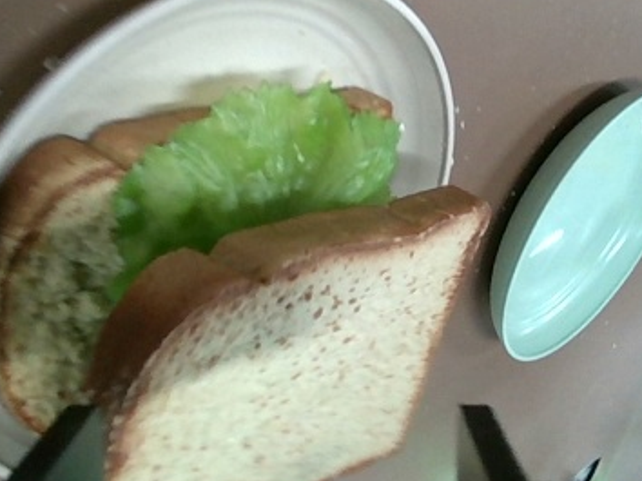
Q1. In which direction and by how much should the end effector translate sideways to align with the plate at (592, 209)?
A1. Right by 0.192 meters.

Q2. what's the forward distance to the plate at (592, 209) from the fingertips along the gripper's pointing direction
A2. 0.317 meters.

